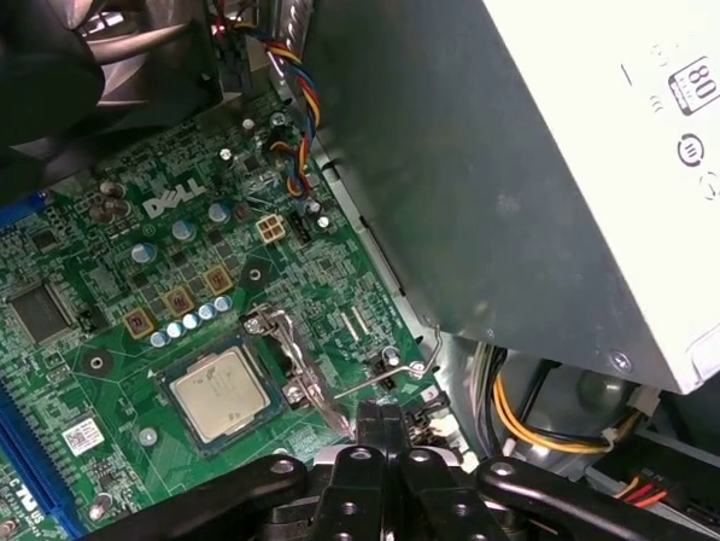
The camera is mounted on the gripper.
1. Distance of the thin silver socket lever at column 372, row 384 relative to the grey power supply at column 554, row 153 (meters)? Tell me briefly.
It's about 0.157 m.
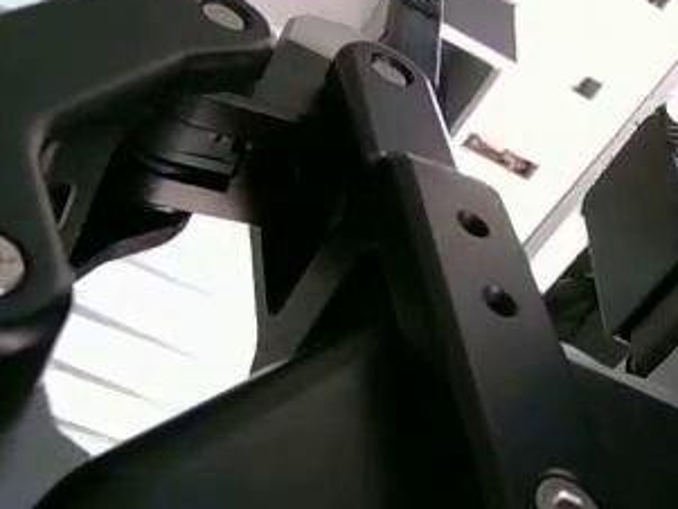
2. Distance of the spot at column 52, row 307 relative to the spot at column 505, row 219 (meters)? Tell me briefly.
It's about 0.049 m.
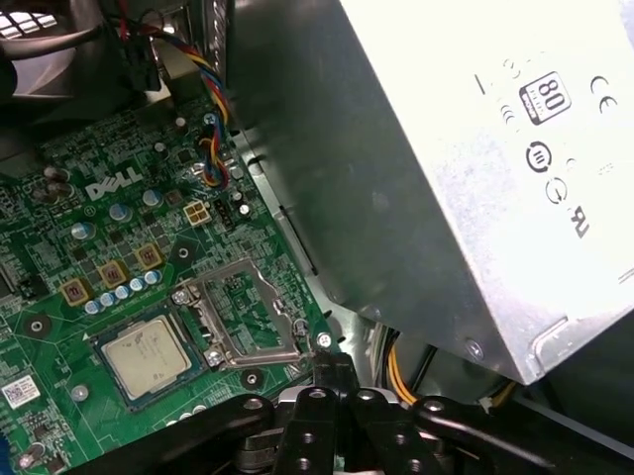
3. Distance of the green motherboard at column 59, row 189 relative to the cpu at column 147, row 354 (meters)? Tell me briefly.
It's about 0.088 m.
